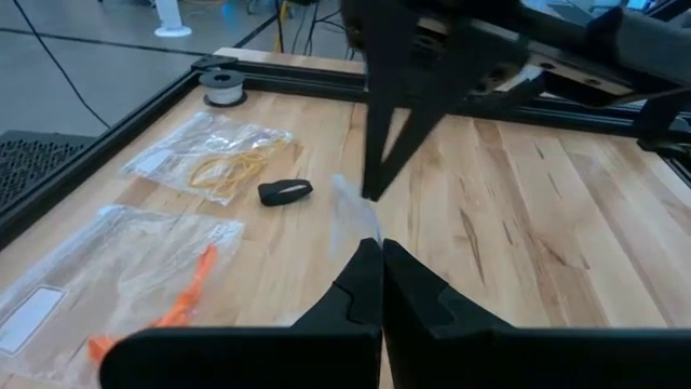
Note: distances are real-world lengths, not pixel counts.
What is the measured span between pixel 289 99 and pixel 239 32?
3.16m

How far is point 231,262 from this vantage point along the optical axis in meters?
0.32

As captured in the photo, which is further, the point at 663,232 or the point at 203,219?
the point at 663,232

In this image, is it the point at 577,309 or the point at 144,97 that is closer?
the point at 577,309

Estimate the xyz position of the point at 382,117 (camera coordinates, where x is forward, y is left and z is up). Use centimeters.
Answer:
(14.1, -1.4, 3.2)

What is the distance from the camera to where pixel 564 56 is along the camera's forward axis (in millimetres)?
140

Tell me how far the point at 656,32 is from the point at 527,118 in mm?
469

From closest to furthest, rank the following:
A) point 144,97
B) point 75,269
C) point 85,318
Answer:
point 85,318 < point 75,269 < point 144,97

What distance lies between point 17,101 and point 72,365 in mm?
2621

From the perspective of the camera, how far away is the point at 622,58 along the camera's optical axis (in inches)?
4.88

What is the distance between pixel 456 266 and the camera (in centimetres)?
32.8

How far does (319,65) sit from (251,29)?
311.2 centimetres

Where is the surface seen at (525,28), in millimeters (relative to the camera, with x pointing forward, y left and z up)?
(135, -69, 66)

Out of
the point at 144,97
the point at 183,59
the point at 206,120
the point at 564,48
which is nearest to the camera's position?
the point at 564,48

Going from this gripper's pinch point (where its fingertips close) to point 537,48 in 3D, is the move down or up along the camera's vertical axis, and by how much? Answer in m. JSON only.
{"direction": "up", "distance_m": 0.079}

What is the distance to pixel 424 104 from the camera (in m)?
0.14

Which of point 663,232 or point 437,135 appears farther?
point 437,135

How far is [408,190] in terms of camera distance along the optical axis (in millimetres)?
409

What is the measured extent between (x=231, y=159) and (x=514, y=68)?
0.36 metres

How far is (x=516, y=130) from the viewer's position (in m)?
0.54

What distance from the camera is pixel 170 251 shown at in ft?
1.04

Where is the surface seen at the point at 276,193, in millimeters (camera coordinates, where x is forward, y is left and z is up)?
(371, 76, 4)

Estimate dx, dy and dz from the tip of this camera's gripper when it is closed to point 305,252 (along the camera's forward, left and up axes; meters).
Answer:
(0.219, 0.051, -0.032)

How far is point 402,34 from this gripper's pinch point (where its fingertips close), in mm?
85

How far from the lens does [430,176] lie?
0.43 metres

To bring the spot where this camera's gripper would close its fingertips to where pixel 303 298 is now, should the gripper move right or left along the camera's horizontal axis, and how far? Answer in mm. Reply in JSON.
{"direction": "left", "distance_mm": 47}

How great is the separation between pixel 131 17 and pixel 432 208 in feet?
13.71
